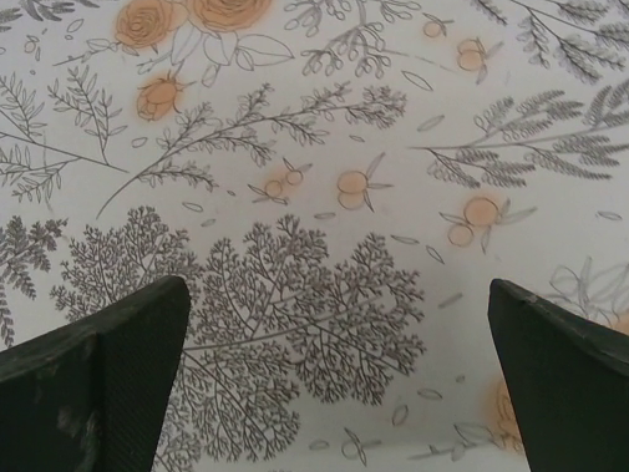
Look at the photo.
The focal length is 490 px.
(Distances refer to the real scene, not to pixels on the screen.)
The spot at pixel (56, 138) lies at a distance from the spot at pixel (421, 294) of about 6.6 inches.
In camera coordinates, the spot at pixel (421, 294) has a depth of 6.7 inches.
The depth of the spot at pixel (624, 221) is 6.4 inches.
The distance from the camera to the spot at pixel (374, 267) is 6.9 inches.
From the camera's viewpoint, the closer of the spot at pixel (463, 463) and the spot at pixel (56, 138) is the spot at pixel (463, 463).
The spot at pixel (202, 279) is at a depth of 7.4 inches.
The spot at pixel (424, 226) appears at a camera distance of 6.9 inches.
The distance separating the spot at pixel (624, 221) and the spot at pixel (424, 226) is roughly 2.7 inches.
